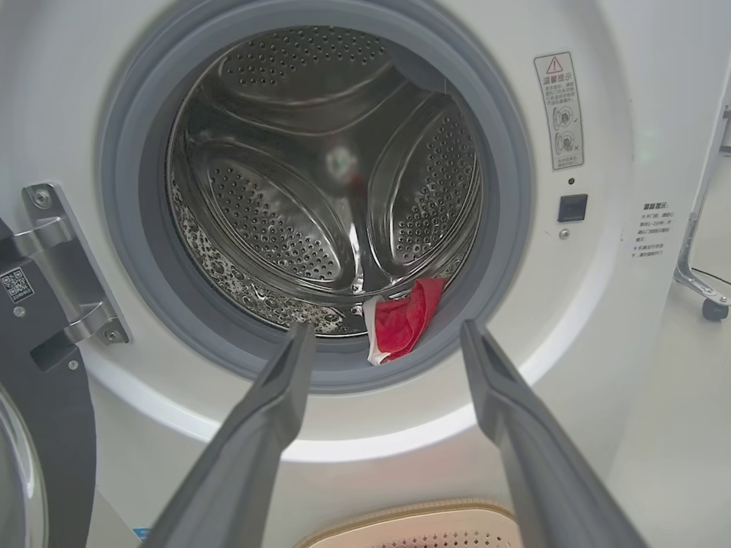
In this image, the depth of the metal hinge at pixel column 65, row 267 is roughly 11.4 inches.
In this image, the depth of the spot at pixel column 574, row 323 is roughly 11.4 inches.
In this image, the depth of the spot at pixel column 130, row 278 is roughly 11.6 inches.
